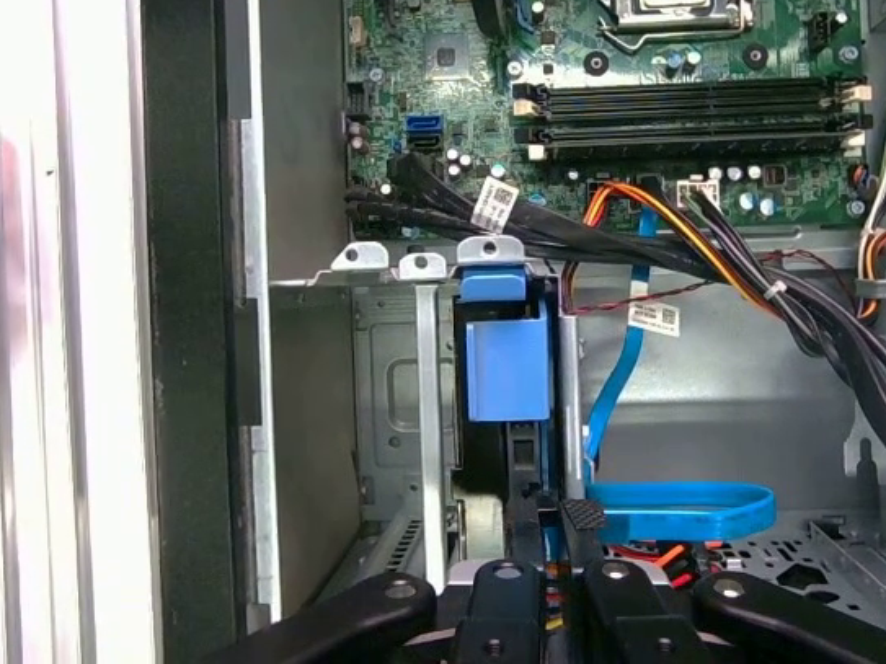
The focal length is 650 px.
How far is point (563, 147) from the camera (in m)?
0.288
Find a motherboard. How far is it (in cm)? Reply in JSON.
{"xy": [562, 36], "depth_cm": 31.0}
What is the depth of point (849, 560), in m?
0.270
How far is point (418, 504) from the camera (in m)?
0.321
